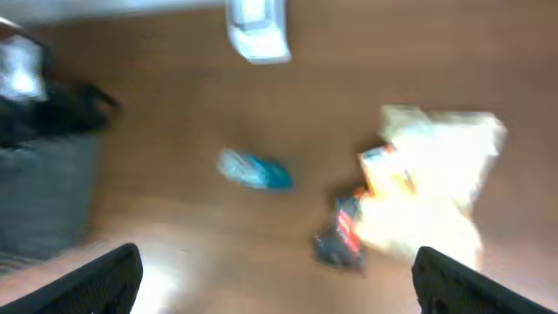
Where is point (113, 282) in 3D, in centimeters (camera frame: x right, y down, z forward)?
(-4.6, 3.6, 7.9)

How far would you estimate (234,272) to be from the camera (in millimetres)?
513

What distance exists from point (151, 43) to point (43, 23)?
0.423 meters

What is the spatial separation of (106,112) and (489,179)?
778 mm

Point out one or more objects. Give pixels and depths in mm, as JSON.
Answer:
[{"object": "scanner", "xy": [257, 31], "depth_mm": 495}]

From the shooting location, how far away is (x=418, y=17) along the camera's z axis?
47.8cm

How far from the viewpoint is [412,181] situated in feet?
1.336

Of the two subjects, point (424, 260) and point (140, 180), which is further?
point (140, 180)

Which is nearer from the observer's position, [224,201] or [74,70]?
[224,201]

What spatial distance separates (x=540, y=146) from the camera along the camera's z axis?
397 millimetres

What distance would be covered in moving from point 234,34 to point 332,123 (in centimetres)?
29.0

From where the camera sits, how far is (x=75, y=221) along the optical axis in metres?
0.608

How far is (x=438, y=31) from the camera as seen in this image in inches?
18.31

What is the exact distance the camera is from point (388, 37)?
0.490 m

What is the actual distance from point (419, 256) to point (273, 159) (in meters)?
0.435

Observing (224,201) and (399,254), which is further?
(224,201)

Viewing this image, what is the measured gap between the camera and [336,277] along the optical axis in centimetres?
45.7

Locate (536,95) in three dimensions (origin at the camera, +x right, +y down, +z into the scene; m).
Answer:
(0.379, -0.088, 0.408)
